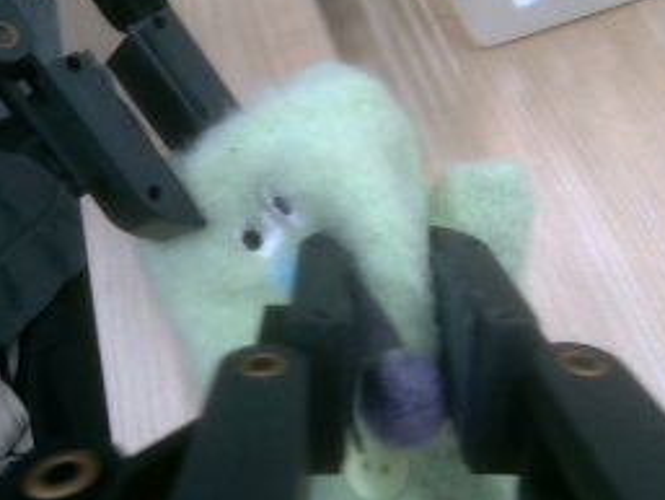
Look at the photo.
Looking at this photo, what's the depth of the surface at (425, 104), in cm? 17.6 cm
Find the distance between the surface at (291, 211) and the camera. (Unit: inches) 4.1 in
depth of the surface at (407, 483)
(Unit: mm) 93 mm
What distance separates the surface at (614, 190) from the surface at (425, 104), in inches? 2.4 in
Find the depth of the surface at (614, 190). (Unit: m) 0.156 m
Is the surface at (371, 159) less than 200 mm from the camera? Yes
